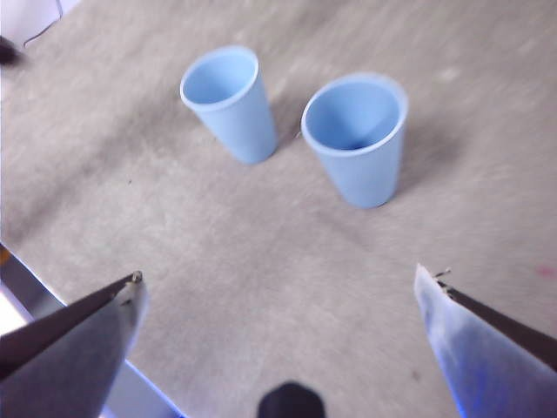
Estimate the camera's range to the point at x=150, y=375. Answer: 364 millimetres
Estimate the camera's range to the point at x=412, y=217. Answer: 368 millimetres
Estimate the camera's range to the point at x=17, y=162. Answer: 592 millimetres
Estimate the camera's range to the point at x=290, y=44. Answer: 549 millimetres
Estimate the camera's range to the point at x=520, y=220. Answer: 337 millimetres
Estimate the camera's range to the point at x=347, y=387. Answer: 312 millimetres
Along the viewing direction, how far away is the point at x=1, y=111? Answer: 684 millimetres
